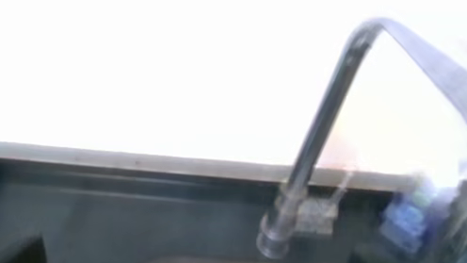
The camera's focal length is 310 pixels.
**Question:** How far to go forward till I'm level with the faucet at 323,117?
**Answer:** About 24.6 centimeters along the axis.

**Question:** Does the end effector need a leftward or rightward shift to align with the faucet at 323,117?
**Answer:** Easy: right.

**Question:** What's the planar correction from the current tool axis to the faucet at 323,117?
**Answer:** Move the gripper 13.8 centimeters right and 5.8 centimeters down.

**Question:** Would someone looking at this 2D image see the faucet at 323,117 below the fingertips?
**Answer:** No.

